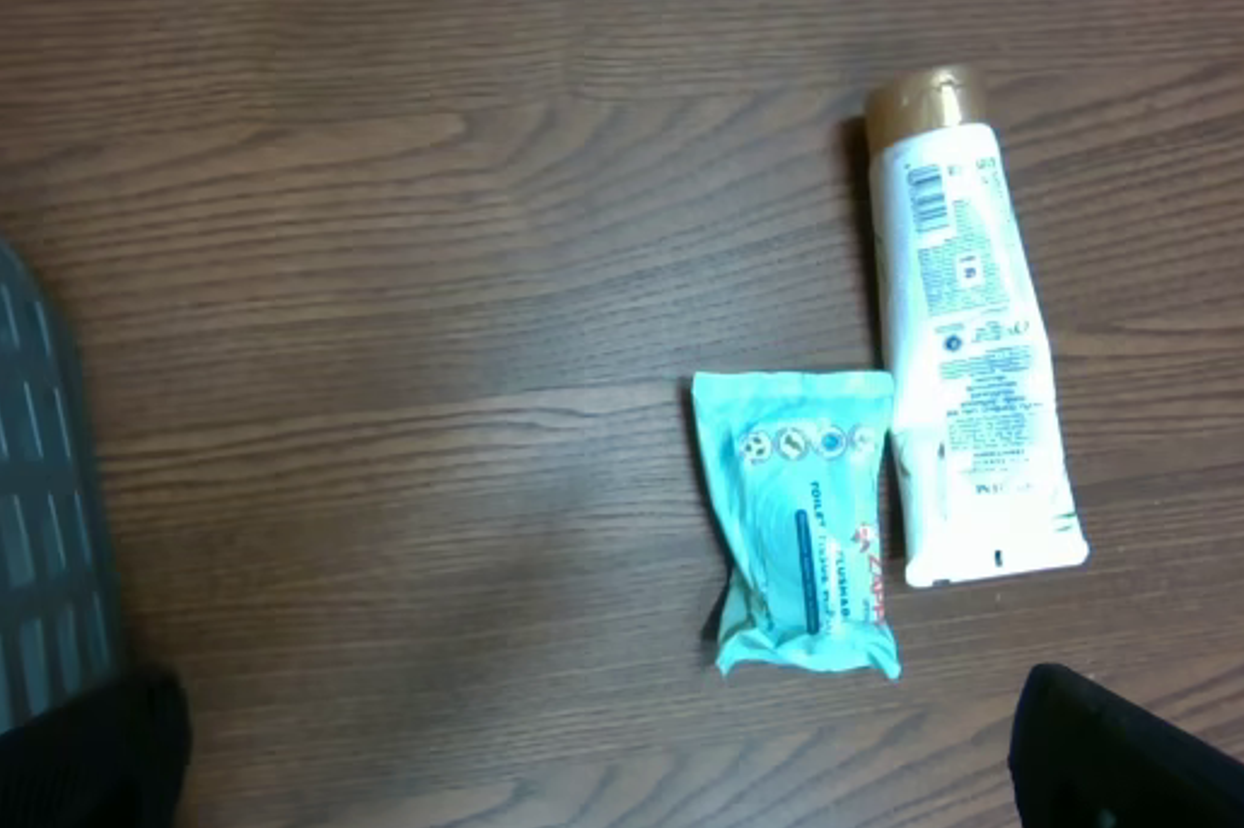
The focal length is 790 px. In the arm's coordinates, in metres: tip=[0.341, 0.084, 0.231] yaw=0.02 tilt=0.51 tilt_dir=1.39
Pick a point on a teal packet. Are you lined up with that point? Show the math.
Teal packet: pixel (791, 426)
Going straight down, the gripper lands at: (523, 534)
Offset right in the picture: about 0.108 m
Offset up in the picture: about 0.046 m
Picture right, in the arm's axes = (cos(yaw), sin(yaw)) = (cos(0.02), sin(0.02)) = (1.000, 0.020)
Picture up, in the arm's axes = (-sin(yaw), cos(yaw)) = (-0.020, 1.000)
Move = offset right * picture right + offset up * picture up = 0.108 * (1.000, 0.020) + 0.046 * (-0.020, 1.000) = (0.107, 0.048) m
Target = tip + move = (0.341, 0.084) + (0.107, 0.048) = (0.448, 0.132) m
Distance to move = sqrt(0.107^2 + 0.048^2) = 0.117 m
Lined up (within 0.02 m)? 0.117 >= 0.02, so no
